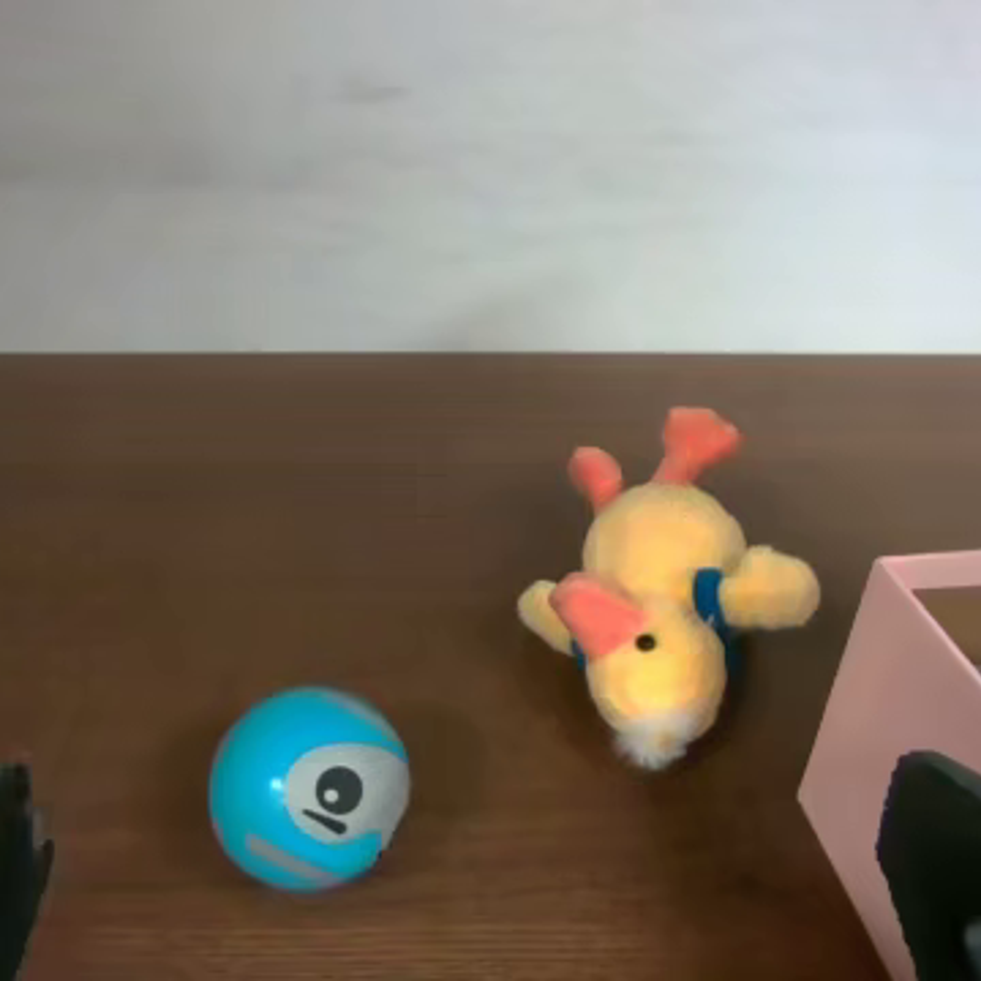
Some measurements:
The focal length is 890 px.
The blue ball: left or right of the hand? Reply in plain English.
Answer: From what I can see, left.
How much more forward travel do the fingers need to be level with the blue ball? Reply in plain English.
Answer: 4.4 inches more.
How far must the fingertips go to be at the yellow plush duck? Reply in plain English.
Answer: 9.6 inches, roughly.
